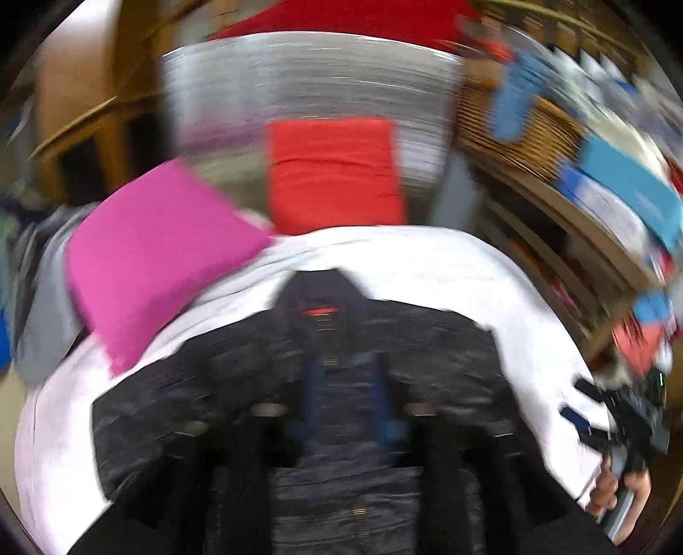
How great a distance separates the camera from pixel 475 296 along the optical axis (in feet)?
1.622

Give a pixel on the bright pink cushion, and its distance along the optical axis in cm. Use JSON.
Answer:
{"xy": [158, 252], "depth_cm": 34.7}

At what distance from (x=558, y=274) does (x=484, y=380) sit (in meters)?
0.689

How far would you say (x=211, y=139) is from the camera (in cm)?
67.0

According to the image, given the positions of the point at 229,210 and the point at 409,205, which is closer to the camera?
the point at 229,210

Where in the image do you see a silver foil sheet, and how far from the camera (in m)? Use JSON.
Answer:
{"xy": [307, 81], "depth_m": 0.597}

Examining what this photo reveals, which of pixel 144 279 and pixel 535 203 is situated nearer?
pixel 144 279

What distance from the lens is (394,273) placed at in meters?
0.528

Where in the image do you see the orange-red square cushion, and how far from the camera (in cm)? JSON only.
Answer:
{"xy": [335, 171], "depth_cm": 68.1}

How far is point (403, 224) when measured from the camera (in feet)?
2.512

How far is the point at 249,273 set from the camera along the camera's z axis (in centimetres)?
49.4

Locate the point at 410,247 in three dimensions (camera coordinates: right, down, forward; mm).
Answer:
(168, -107, 606)

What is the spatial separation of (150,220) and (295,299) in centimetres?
30.4

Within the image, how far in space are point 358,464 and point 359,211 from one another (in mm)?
613

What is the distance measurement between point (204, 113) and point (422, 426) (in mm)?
922

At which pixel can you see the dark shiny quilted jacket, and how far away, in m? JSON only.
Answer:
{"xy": [342, 342], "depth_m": 0.375}

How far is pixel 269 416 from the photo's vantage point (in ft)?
0.253

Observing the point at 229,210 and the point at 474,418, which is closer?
the point at 474,418

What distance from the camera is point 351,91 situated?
0.637 meters

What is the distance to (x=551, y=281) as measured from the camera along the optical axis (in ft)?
2.318

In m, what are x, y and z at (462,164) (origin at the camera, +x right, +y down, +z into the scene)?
(0.480, -0.505, 0.860)
